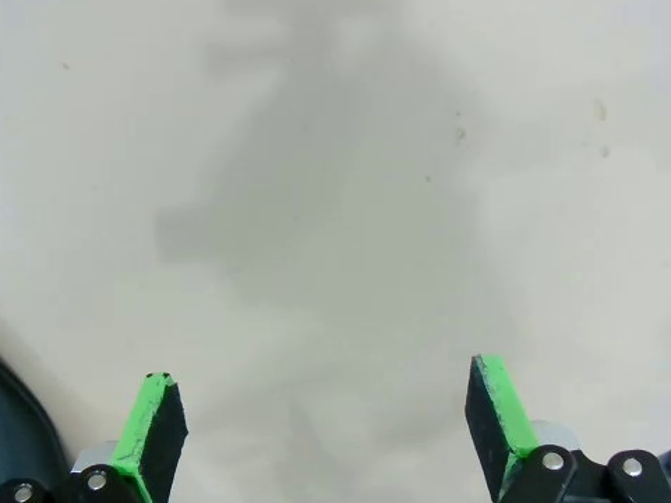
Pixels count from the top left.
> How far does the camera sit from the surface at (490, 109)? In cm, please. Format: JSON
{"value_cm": 22.9}
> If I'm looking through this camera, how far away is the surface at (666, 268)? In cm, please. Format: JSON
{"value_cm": 26.5}
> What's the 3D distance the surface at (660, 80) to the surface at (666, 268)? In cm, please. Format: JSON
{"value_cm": 11.4}
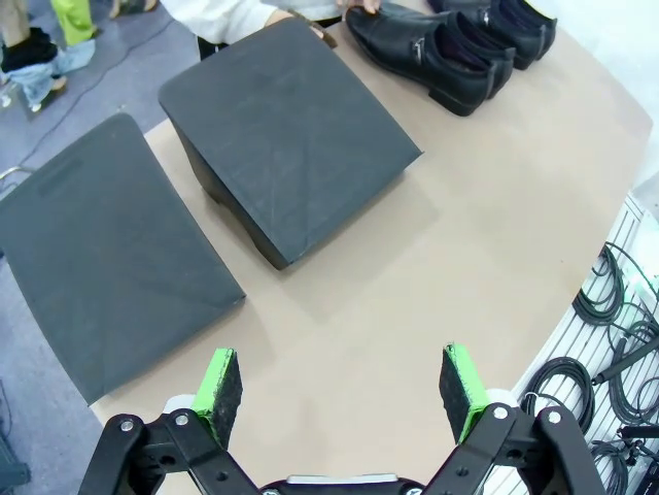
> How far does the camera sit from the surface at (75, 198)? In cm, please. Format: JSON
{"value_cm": 32.8}
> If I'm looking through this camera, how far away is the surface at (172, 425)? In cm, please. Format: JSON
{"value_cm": 8.9}
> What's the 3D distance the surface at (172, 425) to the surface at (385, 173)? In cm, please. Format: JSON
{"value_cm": 37.2}
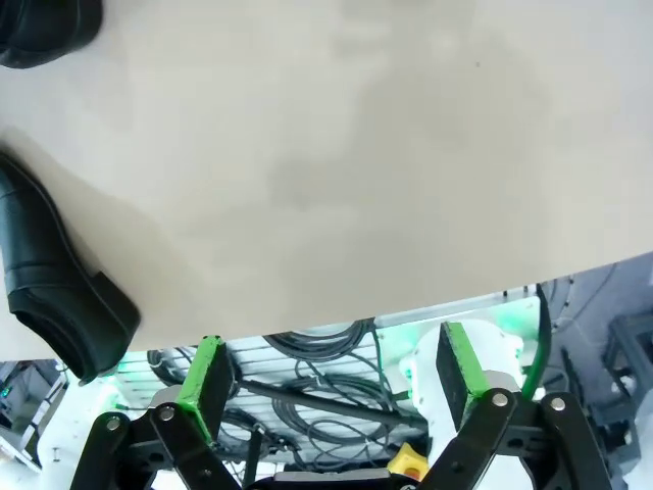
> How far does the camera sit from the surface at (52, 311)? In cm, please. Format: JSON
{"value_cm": 26.7}
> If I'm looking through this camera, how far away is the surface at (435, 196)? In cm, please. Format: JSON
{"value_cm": 25.2}
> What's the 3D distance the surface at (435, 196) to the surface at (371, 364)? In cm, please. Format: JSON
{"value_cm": 38.3}
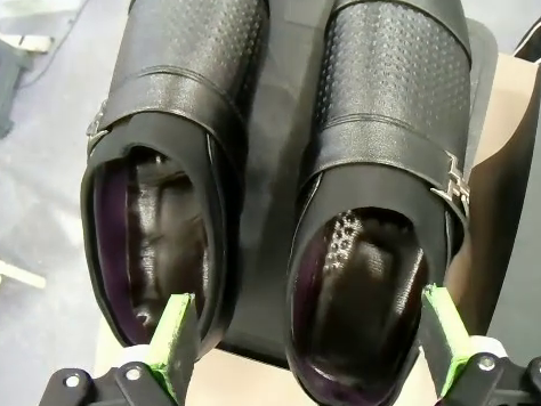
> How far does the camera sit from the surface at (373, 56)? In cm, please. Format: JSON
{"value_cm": 17.1}
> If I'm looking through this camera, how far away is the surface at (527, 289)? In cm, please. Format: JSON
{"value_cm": 23.6}
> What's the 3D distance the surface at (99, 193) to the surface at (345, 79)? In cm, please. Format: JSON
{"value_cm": 12.9}
